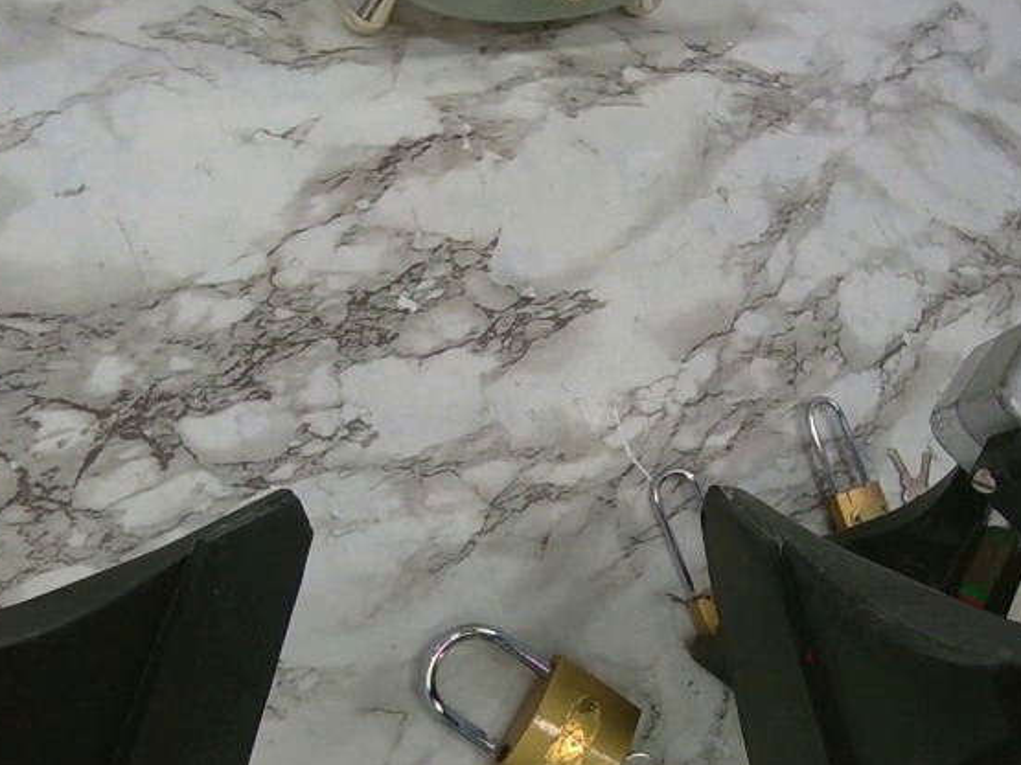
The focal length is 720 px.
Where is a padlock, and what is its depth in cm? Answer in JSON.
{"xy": [562, 753], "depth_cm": 25.5}
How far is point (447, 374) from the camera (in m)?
0.296
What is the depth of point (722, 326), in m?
0.354
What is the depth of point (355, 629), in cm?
25.8
